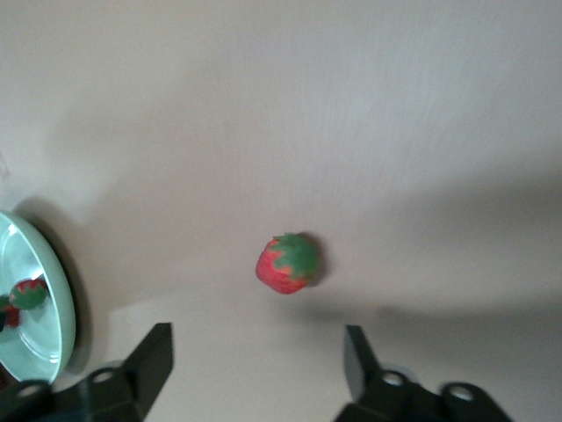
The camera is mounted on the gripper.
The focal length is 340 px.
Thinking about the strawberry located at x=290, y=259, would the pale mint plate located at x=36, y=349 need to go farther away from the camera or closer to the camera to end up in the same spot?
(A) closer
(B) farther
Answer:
(A) closer
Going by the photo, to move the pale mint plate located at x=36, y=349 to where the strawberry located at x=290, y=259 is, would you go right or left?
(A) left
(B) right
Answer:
(B) right
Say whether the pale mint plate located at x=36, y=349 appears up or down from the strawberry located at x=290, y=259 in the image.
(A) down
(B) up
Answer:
(A) down
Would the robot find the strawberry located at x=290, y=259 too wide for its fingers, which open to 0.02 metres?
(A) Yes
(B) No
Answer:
(A) Yes
